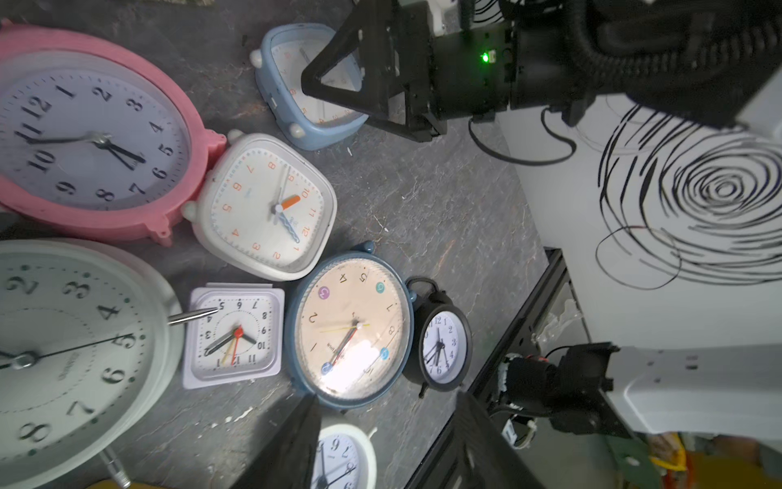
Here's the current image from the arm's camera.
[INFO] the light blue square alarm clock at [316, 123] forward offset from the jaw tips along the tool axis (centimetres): 20.6
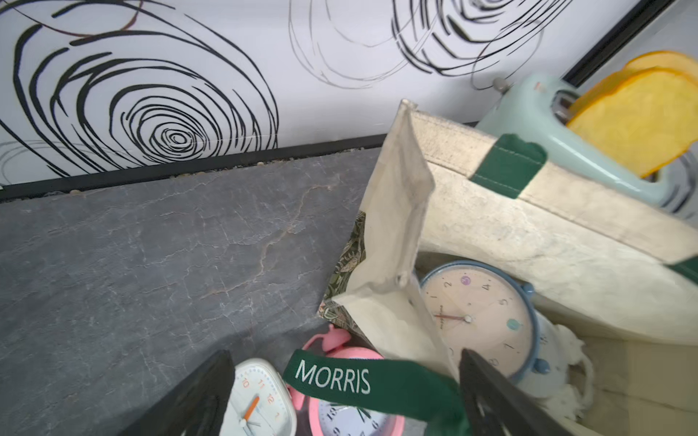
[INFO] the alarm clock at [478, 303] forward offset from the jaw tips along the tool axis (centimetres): 13.7
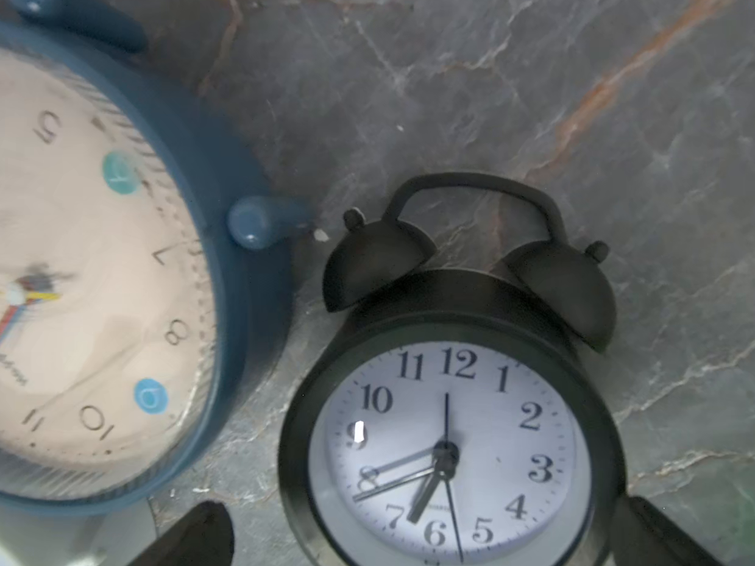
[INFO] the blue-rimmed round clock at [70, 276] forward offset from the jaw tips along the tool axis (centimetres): 3.7
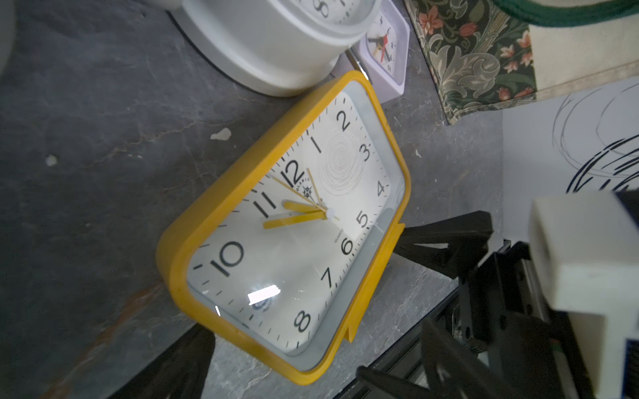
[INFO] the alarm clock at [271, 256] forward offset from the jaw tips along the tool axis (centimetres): 2.5
